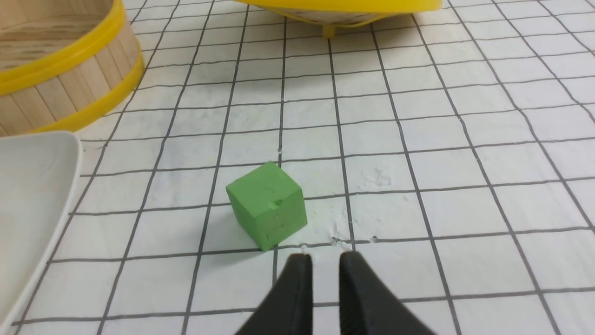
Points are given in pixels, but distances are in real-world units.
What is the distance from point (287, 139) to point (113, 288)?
0.164 meters

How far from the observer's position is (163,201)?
11.86 inches

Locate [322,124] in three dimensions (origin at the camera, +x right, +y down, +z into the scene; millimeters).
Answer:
(14, -42, 350)

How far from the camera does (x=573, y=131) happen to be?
1.045ft

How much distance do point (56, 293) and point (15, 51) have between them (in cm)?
30.6

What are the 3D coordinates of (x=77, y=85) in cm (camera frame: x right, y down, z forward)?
(-19.1, -7.5, 35.5)

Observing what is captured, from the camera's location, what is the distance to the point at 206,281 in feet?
0.823

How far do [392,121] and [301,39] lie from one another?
17.5cm

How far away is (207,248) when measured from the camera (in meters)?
0.268

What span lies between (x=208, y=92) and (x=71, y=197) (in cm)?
16.5

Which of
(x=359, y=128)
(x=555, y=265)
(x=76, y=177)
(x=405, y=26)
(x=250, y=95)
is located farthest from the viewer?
(x=405, y=26)

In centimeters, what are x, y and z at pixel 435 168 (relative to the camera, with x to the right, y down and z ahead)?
(9.2, -0.5, 30.3)

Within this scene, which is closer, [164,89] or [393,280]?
[393,280]

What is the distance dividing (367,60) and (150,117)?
0.213 meters

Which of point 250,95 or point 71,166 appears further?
point 250,95

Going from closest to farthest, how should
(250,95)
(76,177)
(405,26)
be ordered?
(76,177), (250,95), (405,26)

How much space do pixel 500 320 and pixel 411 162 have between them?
4.94 inches

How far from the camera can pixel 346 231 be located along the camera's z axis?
268 millimetres

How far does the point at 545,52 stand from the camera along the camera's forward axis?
40.1 centimetres

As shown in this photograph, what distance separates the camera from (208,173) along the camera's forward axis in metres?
0.318

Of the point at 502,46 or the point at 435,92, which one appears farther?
the point at 502,46

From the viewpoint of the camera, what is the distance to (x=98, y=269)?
10.36 inches

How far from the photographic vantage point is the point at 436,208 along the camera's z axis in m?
0.276
